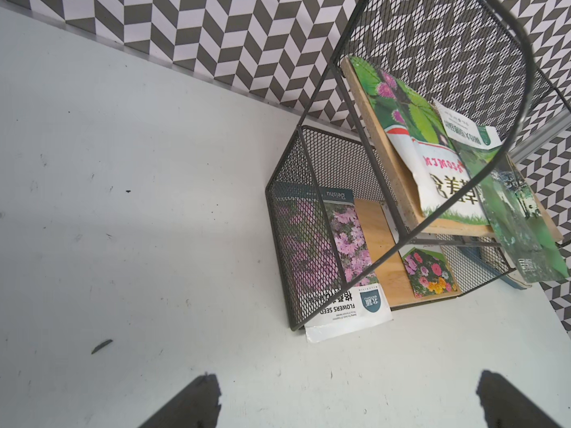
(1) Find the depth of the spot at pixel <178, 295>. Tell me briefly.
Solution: Maybe 9.3 inches.
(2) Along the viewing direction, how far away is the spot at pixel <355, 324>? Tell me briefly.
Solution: About 11.5 inches.
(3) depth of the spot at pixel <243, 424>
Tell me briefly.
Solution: I'd estimate 8.0 inches.
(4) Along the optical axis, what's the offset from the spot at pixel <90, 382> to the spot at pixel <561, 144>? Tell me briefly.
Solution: It's 15.8 inches farther away.
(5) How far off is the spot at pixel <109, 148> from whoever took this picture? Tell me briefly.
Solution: 11.2 inches or so.
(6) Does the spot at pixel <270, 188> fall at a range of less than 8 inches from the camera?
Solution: No
